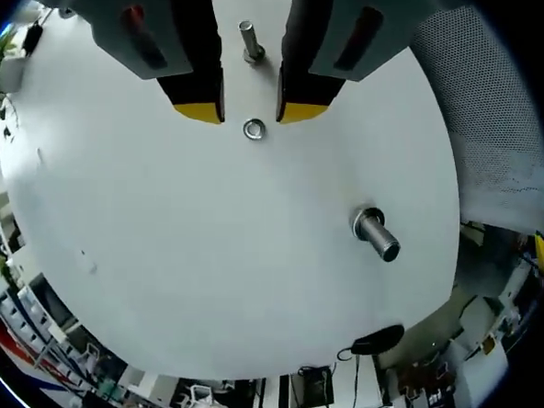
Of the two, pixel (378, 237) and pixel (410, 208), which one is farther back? I'd go with pixel (410, 208).
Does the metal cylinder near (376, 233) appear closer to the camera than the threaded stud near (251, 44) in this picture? no
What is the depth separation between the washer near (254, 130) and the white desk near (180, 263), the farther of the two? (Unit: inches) Estimated 2.1 in.
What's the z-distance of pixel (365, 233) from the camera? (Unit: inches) Approximately 6.3 in.
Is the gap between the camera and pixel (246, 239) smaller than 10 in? yes
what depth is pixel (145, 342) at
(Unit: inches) 12.6 in, roughly.
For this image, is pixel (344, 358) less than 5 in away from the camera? no
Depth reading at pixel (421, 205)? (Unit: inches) Roughly 7.2 in from the viewpoint.
